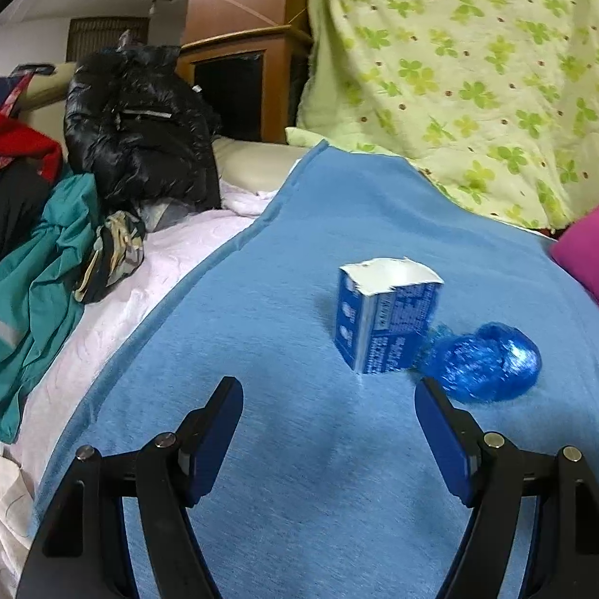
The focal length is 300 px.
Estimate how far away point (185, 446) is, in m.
0.07
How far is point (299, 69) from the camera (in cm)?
71.7
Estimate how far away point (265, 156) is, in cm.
62.2
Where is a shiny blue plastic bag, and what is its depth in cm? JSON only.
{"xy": [490, 364], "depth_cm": 19.4}
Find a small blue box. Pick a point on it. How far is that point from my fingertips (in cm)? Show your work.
Where the fingertips would meet: at (326, 382), depth ~ 13.1 cm
Small blue box: at (387, 299), depth ~ 19.6 cm
Ahead = object depth - fingertip depth = 19.6 - 13.1 = 6.5 cm
Right of the fingertips ~ 4.1 cm
Down from the fingertips ~ -3.9 cm
Total distance = sqrt(ahead**2 + right**2 + down**2) = sqrt(6.5**2 + 4.1**2 + (-3.9)**2) = 8.6 cm
